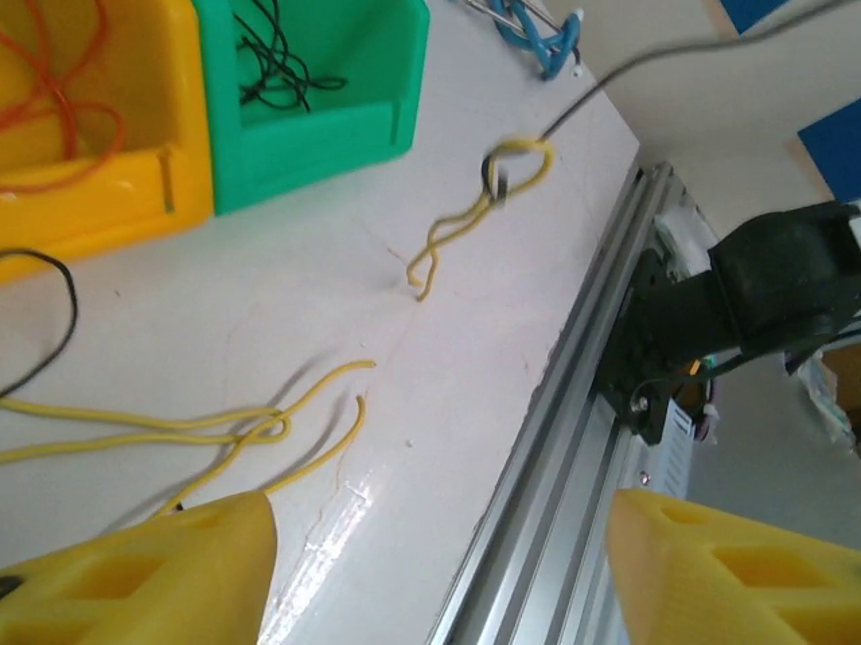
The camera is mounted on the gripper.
Q: left or right: the rail located at <538, 496> position relative to gripper in the image? Format: JSON
A: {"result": "right"}
Q: The gripper should back off from the green bin located at <337, 94>; which way should it move sideways? Format: JSON
A: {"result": "right"}
Q: To reach the rail located at <538, 496>, which vertical direction in the picture must the green bin located at <337, 94> travel? Format: JSON
A: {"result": "down"}
